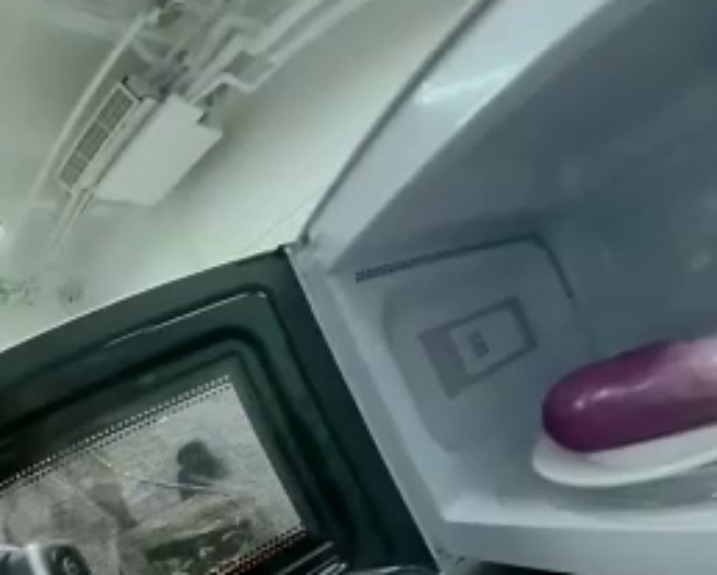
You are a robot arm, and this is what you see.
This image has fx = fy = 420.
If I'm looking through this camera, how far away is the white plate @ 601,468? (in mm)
154 mm
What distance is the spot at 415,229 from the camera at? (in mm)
251 mm
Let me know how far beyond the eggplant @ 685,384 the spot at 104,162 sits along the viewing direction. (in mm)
2694 mm
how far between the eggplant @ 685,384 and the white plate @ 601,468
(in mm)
54 mm
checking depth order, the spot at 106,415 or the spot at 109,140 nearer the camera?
the spot at 106,415
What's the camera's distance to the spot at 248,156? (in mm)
3122 mm
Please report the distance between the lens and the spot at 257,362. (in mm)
251 mm
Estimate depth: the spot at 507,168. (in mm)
220 mm
